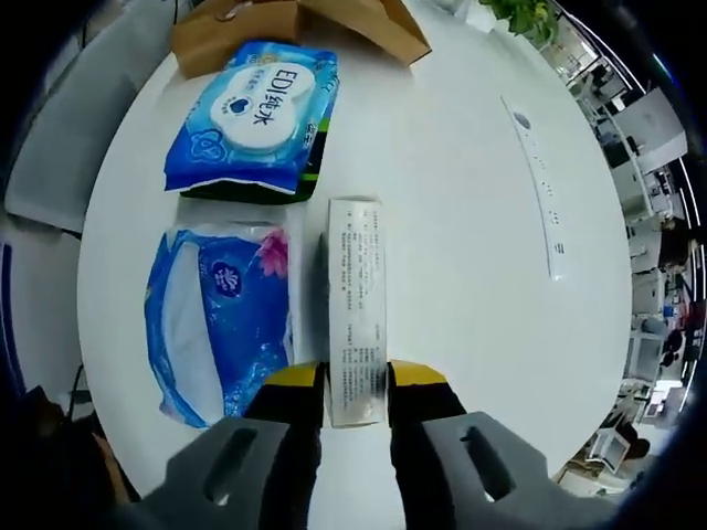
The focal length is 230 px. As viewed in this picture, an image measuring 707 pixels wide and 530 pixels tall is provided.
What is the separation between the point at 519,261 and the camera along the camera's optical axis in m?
0.20

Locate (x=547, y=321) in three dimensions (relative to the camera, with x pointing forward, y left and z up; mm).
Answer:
(198, -228, -72)

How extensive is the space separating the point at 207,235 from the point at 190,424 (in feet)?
0.37

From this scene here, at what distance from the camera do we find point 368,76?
207 mm

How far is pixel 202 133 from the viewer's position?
121 mm

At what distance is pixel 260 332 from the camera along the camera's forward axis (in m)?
0.11

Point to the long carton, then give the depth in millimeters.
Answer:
(357, 309), 106 millimeters

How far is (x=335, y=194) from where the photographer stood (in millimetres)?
178

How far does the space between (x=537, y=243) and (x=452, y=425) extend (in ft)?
0.82

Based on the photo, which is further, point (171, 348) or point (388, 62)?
point (388, 62)

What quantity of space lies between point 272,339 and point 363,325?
0.167 feet

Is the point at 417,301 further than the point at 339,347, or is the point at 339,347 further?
the point at 417,301

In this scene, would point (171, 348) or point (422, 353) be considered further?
point (422, 353)

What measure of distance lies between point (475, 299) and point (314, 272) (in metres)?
0.14

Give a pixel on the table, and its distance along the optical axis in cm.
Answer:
(464, 221), 19.4 cm

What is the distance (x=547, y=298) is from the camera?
202 millimetres

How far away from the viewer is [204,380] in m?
0.09

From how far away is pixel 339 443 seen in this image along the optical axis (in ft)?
0.49

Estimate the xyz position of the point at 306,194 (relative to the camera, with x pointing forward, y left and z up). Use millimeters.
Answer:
(162, 35, 48)
